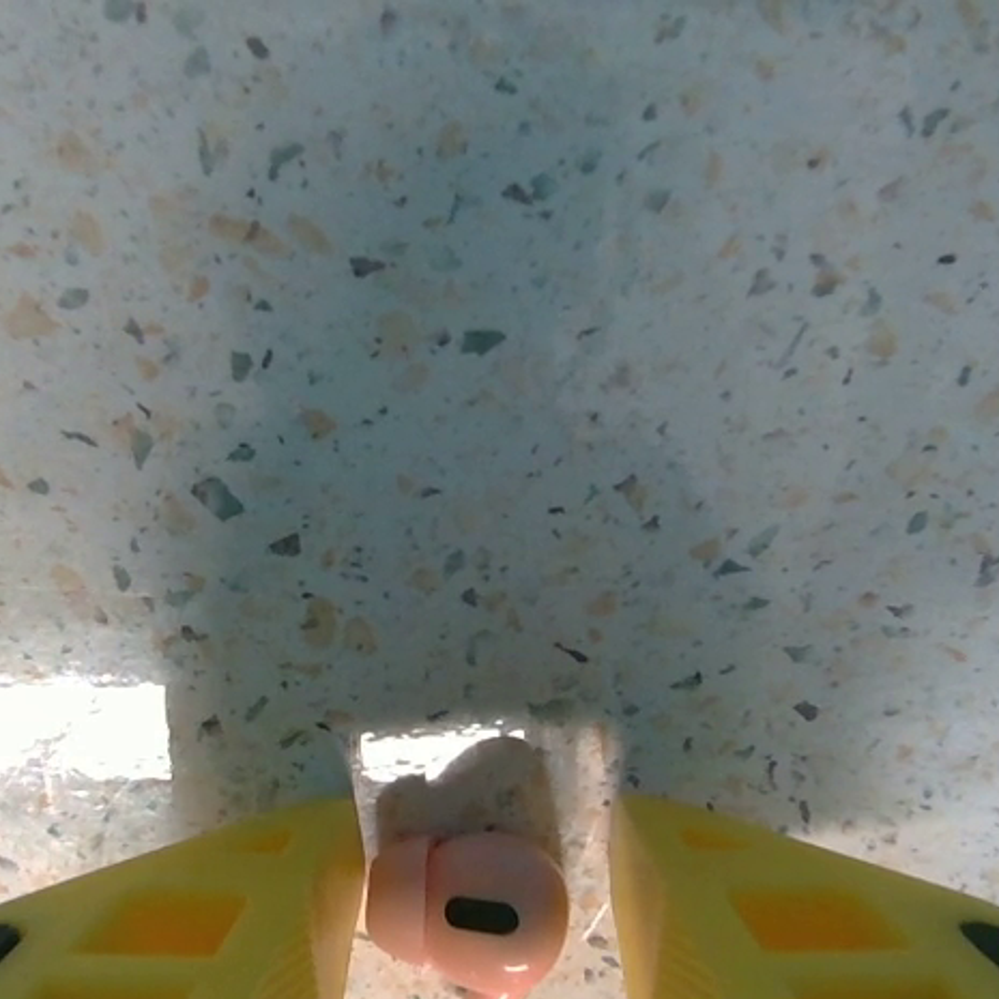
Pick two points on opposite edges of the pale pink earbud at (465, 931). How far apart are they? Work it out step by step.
True size: about 2.1 cm
Endpoints: (368, 931), (563, 931)
Size in the image = 563 - 368 = 195 px
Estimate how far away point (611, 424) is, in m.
0.077
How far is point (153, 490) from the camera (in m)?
0.078
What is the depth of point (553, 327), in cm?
7.4
